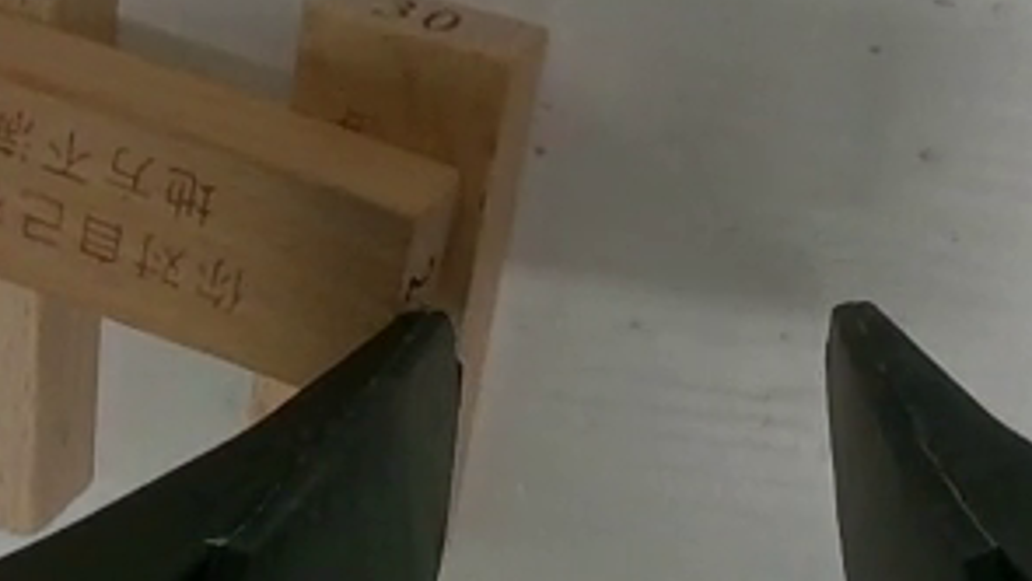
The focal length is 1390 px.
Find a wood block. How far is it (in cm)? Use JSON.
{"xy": [71, 166], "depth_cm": 14.2}
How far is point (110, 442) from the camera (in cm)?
18.9
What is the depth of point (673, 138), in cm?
16.0
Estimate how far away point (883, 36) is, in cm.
15.2
